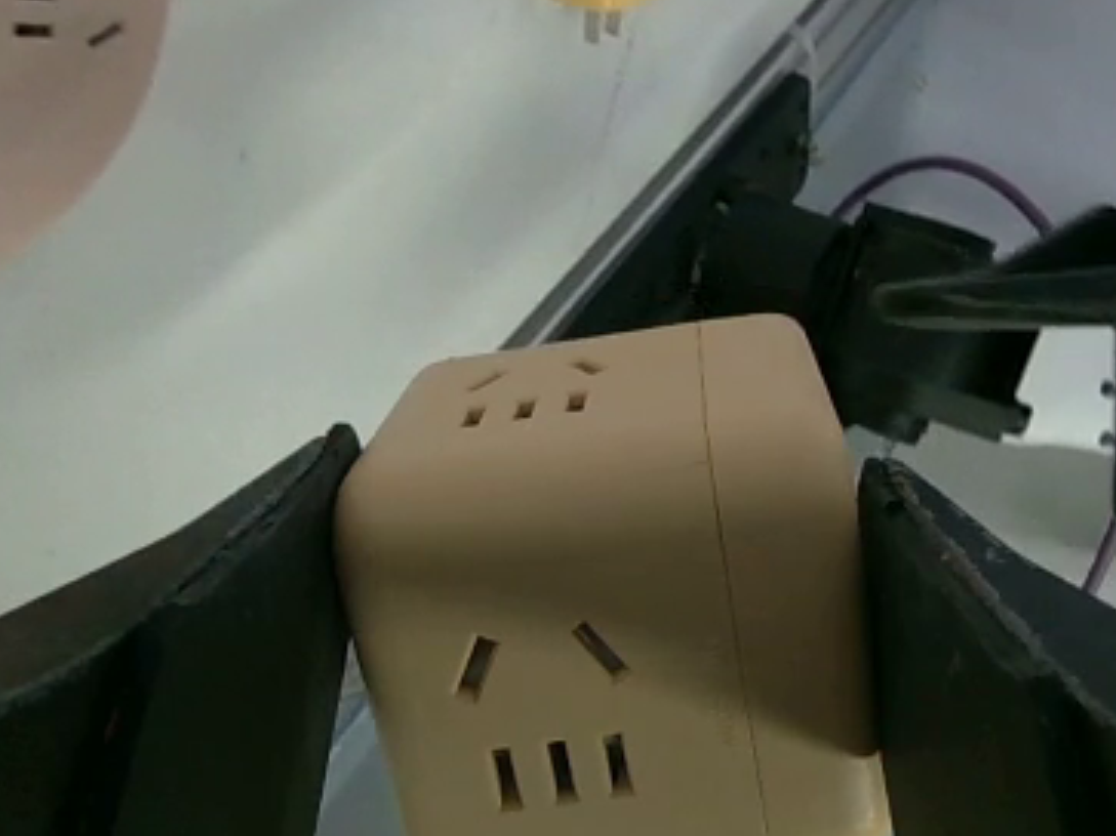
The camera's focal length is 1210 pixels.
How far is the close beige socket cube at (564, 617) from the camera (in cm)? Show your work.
True size: about 5.4 cm
Endpoints: (358, 643), (858, 581)
Apparent size = sqrt((858 - 358)^2 + (643 - 581)^2) = 504 px
Distance from the camera = focal length * true size / apparent size = 1210 * 5.4 / 504 = 13.0 cm
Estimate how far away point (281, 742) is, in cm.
11.3
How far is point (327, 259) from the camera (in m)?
0.34
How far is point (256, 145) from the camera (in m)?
0.30
